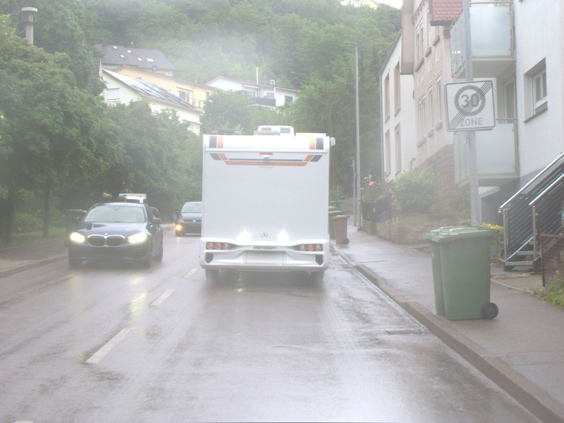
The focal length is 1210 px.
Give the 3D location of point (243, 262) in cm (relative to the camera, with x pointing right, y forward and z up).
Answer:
(-64, 2037, -85)

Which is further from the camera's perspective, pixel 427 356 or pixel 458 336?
pixel 458 336

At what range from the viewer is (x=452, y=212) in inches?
1451

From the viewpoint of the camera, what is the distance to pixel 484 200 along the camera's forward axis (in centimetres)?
3675

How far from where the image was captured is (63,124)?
30.8m

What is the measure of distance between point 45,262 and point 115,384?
1769 cm

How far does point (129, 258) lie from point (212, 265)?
6.69 metres

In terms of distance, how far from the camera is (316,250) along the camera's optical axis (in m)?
20.3

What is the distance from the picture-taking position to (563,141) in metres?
24.6

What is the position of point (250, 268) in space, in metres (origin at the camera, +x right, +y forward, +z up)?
(-0.53, 20.34, -0.95)

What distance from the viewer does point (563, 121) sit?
24594mm

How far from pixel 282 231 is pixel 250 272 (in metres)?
0.86

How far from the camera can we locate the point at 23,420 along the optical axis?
828 centimetres

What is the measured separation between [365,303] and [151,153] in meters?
38.2

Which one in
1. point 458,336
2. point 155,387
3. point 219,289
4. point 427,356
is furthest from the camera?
point 219,289

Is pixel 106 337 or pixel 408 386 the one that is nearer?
pixel 408 386

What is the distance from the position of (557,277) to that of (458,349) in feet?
15.6

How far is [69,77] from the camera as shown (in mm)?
31501

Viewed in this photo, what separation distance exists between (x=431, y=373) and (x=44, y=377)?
3.33 meters

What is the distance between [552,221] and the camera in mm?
20691

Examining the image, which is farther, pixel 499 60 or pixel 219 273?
pixel 499 60

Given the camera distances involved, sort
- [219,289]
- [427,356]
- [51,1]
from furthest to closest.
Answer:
1. [51,1]
2. [219,289]
3. [427,356]

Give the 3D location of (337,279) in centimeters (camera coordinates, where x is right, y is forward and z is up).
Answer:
(96, 2065, -115)
